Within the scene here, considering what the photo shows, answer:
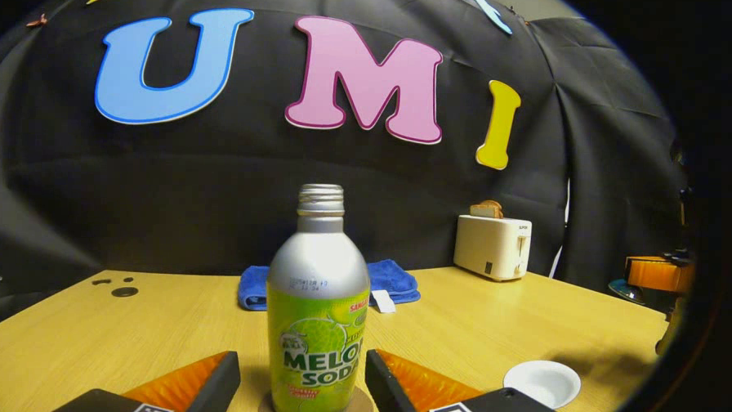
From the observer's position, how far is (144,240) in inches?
14.52

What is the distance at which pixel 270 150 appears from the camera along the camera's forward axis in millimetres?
440

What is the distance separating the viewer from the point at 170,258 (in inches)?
15.79

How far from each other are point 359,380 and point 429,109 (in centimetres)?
58.4

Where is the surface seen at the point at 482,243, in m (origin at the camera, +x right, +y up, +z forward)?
(0.295, -0.093, 0.603)

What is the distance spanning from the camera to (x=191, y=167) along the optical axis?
0.385 m

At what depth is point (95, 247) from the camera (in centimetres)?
31.7

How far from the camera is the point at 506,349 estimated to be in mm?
263

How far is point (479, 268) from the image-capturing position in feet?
1.986

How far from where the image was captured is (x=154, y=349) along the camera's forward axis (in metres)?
0.178

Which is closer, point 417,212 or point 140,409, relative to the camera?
point 140,409

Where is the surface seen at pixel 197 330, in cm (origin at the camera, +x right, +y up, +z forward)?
(-21.1, -18.2, 24.8)

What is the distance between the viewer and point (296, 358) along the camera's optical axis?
0.125 meters

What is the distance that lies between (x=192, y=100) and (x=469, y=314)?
0.631 m

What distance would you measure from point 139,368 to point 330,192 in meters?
0.276

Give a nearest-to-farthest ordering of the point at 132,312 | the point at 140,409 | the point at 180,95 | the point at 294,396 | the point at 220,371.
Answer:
the point at 140,409
the point at 220,371
the point at 294,396
the point at 132,312
the point at 180,95

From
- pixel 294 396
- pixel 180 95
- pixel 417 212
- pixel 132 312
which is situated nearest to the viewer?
pixel 294 396

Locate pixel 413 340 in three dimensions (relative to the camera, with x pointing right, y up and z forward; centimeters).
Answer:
(7.2, -19.1, 29.4)

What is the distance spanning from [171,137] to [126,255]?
294 millimetres

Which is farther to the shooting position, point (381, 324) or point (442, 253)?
point (442, 253)

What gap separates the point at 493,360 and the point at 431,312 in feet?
0.511

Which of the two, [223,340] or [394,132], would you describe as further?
[394,132]

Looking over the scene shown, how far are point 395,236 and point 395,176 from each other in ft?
0.491
